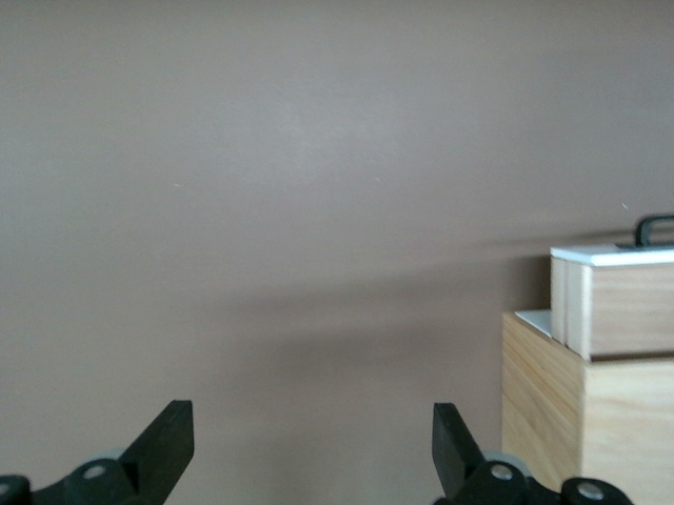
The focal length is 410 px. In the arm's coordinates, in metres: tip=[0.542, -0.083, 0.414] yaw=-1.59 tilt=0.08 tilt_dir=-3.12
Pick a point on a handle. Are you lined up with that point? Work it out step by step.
Handle: pixel (642, 234)
Going straight down, the gripper lands at: (332, 251)
Offset right in the image ≈ 0.334 m
Offset up in the image ≈ 0.035 m
Image right, in the arm's axes = (cos(yaw), sin(yaw)) = (cos(-1.59), sin(-1.59)) = (-0.019, -1.000)
Image up, in the arm's axes = (-sin(yaw), cos(yaw)) = (1.000, -0.019)
Move = offset right × image right + offset up × image up = 0.334 × (-0.019, -1.000) + 0.035 × (1.000, -0.019) = (0.029, -0.335) m
New position = tip + move = (0.542, -0.083) + (0.029, -0.335) = (0.571, -0.418) m
Length of the move = √(0.029² + (-0.335)²) = 0.336 m
Lined up (within 0.02 m)? 0.336 ≥ 0.02, so no
